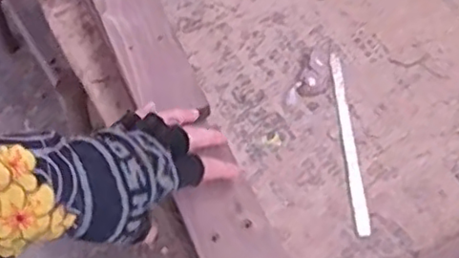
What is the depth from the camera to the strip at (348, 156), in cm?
67.9
